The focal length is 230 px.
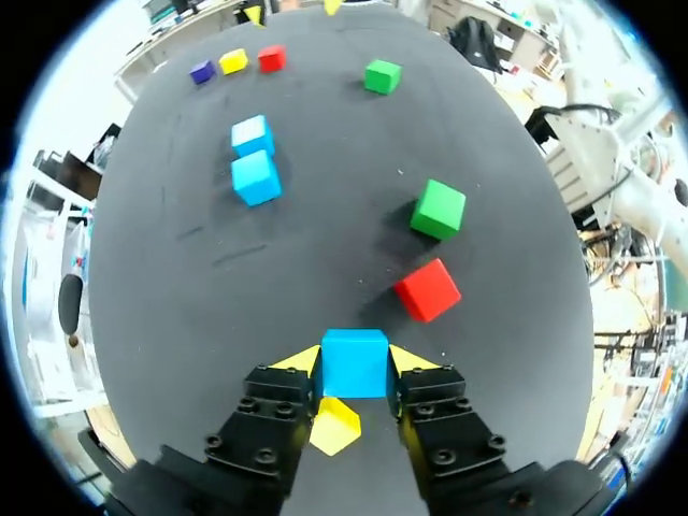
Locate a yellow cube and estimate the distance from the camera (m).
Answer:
(335, 426), 0.115 m

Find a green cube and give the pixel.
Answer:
(439, 209)

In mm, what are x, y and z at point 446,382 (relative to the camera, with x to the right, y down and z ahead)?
(32, 41, 66)

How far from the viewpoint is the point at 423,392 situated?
0.064 metres

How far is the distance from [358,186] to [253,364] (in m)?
0.164

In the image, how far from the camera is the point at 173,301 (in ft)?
0.507

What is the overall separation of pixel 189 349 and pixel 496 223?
0.960 ft

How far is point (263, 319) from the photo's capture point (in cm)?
15.5

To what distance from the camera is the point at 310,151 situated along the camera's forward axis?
183 mm

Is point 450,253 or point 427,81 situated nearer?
point 450,253

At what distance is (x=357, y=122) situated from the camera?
0.190m

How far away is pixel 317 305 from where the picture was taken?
158 millimetres

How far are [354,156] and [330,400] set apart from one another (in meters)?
0.195

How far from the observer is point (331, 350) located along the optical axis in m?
0.095

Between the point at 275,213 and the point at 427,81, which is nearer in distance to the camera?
the point at 275,213

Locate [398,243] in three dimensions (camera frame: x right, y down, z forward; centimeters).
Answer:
(3.3, -1.5, 16.7)

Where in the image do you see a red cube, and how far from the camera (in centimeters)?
[428,290], 13.3 centimeters

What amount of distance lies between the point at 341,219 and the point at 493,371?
0.179m

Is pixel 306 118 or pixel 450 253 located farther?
pixel 306 118

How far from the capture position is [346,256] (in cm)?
16.5

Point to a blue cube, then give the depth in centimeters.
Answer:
[355,366], 9.3 centimeters
